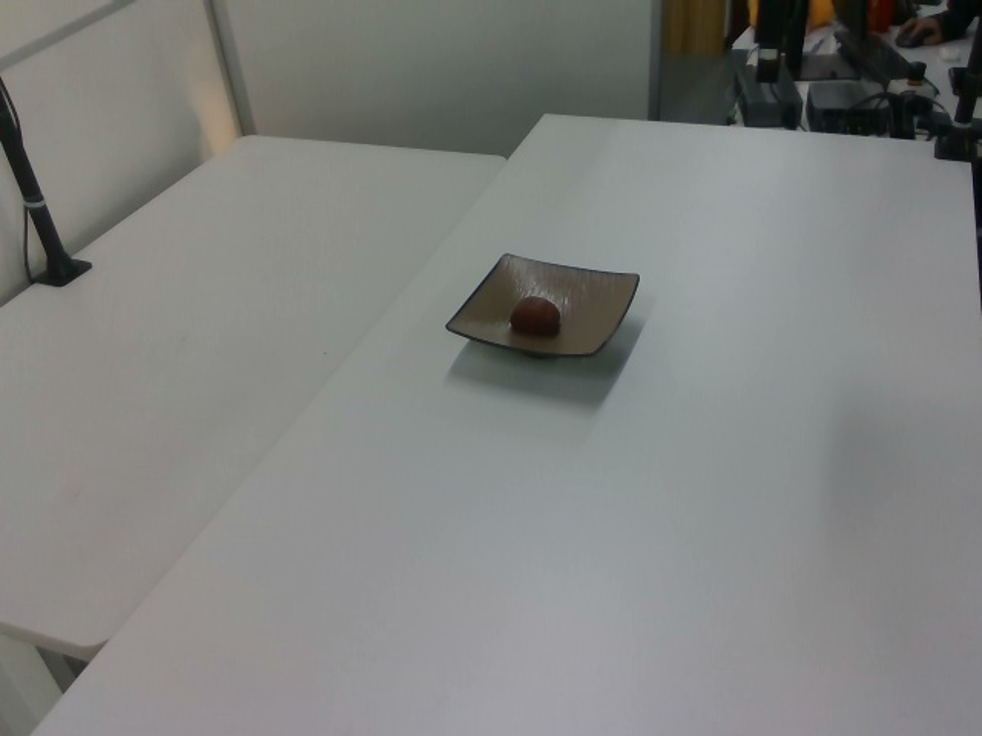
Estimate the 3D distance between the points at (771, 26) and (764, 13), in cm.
12.5
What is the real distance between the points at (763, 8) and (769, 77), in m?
0.074
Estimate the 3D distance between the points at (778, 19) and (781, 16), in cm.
0.4
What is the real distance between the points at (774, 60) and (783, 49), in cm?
9.5
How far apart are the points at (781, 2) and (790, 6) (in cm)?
3.8
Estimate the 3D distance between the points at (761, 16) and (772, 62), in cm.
5.2
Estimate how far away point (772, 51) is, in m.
0.916
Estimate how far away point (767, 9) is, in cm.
88.2
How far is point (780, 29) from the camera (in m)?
0.886
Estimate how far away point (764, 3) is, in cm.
88.0
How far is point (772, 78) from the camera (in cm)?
93.8
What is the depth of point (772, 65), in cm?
92.4
